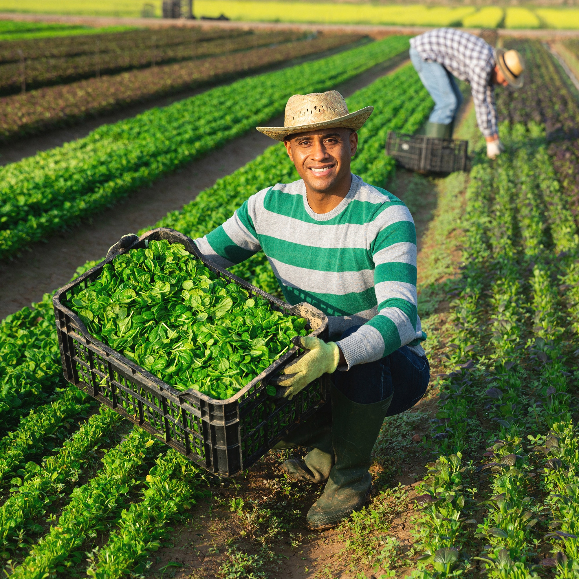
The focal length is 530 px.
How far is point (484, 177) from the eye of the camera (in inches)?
343

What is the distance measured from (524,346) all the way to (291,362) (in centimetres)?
278

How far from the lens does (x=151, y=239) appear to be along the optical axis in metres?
2.96

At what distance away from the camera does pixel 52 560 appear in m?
2.35

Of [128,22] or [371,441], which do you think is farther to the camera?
[128,22]

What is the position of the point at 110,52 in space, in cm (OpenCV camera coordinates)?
(-796, -1055, 2380)

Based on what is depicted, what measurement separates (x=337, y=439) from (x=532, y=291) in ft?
11.0

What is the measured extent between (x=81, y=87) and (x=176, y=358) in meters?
14.8

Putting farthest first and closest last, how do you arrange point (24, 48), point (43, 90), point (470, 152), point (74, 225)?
1. point (24, 48)
2. point (43, 90)
3. point (470, 152)
4. point (74, 225)

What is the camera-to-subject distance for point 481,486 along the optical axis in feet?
9.18

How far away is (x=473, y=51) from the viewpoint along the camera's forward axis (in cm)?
791

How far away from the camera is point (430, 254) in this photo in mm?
6438

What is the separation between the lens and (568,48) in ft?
114

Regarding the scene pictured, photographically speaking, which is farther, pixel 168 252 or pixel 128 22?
pixel 128 22

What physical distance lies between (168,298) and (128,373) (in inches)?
20.1

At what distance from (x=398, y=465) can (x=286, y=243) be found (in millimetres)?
1483

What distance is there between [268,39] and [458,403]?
35.0m

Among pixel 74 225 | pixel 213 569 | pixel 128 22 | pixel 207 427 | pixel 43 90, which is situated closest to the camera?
pixel 207 427

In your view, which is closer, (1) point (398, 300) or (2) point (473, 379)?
(1) point (398, 300)

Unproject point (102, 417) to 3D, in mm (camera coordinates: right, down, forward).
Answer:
(-1170, 799, 3348)

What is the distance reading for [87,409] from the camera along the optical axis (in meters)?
3.56

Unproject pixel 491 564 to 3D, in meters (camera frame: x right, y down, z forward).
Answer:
(0.81, 1.10, 2.13)

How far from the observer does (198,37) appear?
31.9m
